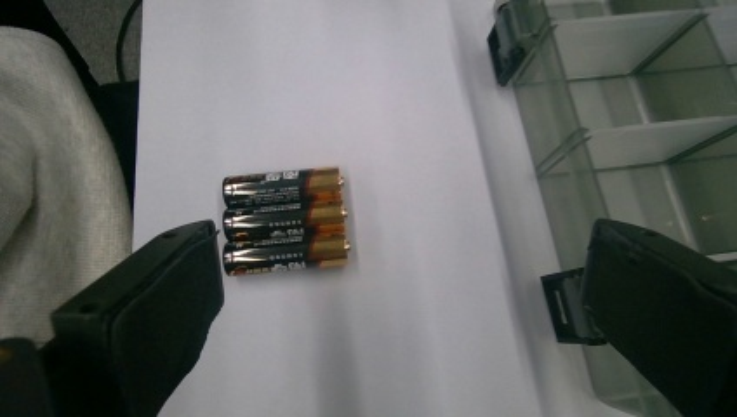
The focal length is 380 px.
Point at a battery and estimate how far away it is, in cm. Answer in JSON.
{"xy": [285, 186], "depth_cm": 15.5}
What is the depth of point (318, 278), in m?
0.158
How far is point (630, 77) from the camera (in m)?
0.186
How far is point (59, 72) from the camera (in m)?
0.224
